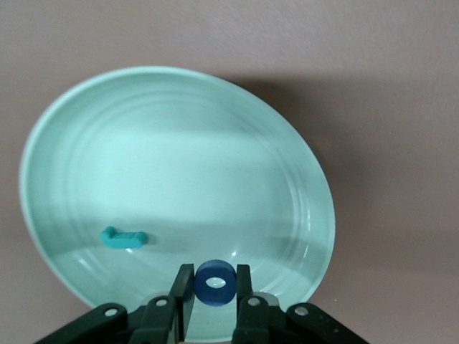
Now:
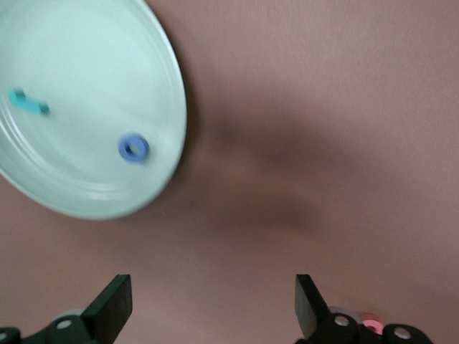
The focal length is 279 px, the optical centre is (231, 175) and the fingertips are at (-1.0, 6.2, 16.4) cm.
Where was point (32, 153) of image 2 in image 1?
[143, 288]
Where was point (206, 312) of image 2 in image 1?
out of view
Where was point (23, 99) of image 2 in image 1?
[117, 238]
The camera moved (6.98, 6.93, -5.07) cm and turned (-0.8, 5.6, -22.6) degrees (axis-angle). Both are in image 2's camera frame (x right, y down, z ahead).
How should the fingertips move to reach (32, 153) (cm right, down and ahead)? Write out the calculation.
Same point in image 1: (143, 288)
Lens distortion: small
With the camera's turn undone = (143, 288) rotated by (0.8, -5.6, 22.6) degrees = (75, 239)
Shift in y = 239 - 153 = 86 px
Pixels from centre = 239 - 175 = 64 px
Depth = (focal length * move down - pixels from centre * move ahead) / shift = (279 * 6.93 - 64 * (-5.07)) / 86 = (1933.47 - (-324.48)) / 86 = 2257.95 / 86 = 26.3 cm
Right of the camera: about -19.0 cm
Down from the camera: about -2.1 cm
Offset = (right, down, depth) - fingertips = (-19.0, -2.1, 26.3) - (-1.0, 6.2, 16.4) = (-18.0, -8.3, 9.9) cm
Between the fingers? no
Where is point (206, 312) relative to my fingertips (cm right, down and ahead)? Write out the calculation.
Same point in image 1: out of view, so can't triangulate
Depth: about 29.9 cm
Right of the camera = (x - centre x) * depth / focal length = (206 - 231) * 29.9 / 279 = -2.7 cm
Down from the camera = (y - centre y) * depth / focal length = (312 - 175) * 29.9 / 279 = 14.7 cm
Offset = (right, down, depth) - fingertips = (-2.7, 14.7, 29.9) - (-1.0, 6.2, 16.4) = (-1.7, 8.5, 13.5) cm
Between the fingers? no
